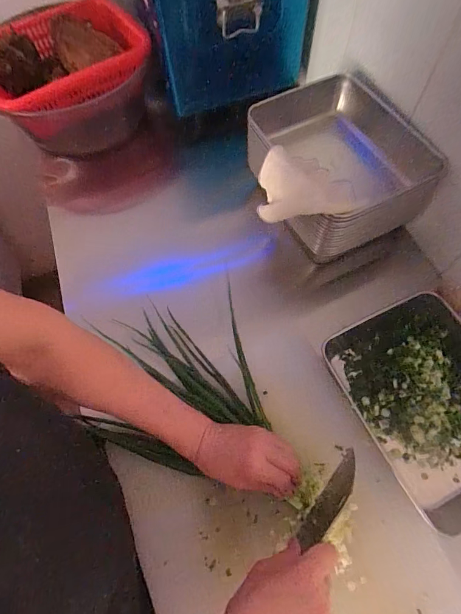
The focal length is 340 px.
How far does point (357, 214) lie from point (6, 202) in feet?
3.349

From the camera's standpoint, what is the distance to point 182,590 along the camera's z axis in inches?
14.95

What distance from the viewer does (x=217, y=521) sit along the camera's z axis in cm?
40.6

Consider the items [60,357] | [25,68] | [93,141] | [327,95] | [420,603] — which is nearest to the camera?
[60,357]

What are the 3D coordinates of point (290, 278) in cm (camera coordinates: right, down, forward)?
(11.9, -5.8, 67.6)

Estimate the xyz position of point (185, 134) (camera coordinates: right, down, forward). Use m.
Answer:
(-0.106, -0.409, 0.802)

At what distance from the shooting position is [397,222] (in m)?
0.527

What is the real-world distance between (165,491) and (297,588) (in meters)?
0.187

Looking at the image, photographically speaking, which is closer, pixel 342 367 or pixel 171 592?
pixel 171 592

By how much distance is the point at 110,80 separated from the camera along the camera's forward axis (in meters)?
0.642

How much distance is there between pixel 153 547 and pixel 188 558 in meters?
0.042

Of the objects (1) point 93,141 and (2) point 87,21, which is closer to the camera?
(2) point 87,21

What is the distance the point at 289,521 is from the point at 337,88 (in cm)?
63.7

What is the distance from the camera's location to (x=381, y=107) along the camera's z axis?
567 mm

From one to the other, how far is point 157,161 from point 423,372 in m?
0.741

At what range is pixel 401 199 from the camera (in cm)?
47.6

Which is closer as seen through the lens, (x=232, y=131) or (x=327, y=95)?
(x=327, y=95)

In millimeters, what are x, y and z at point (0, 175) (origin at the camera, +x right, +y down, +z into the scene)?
(-636, -365, 939)

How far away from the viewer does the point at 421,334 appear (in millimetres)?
482

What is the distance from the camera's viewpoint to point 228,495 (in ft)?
1.360

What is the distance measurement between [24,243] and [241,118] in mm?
810

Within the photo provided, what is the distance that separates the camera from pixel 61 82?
58.5 cm

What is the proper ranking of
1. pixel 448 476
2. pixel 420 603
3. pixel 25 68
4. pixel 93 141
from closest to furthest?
pixel 420 603 → pixel 448 476 → pixel 25 68 → pixel 93 141
